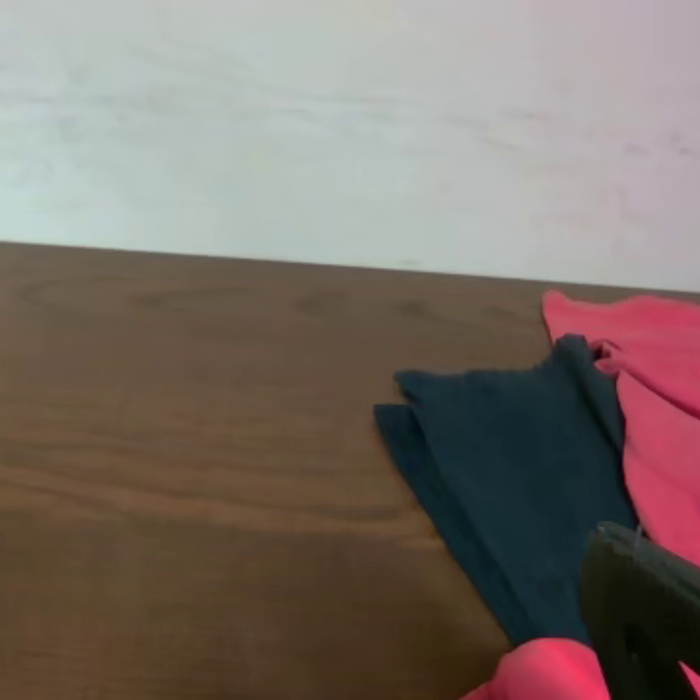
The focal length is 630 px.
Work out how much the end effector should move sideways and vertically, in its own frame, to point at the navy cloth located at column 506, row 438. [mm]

The sideways and vertical offset from the gripper's axis to the navy cloth located at column 506, row 438 is 138 mm to the right and 127 mm down.

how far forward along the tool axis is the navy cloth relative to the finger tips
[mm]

About 238 mm, forward only.

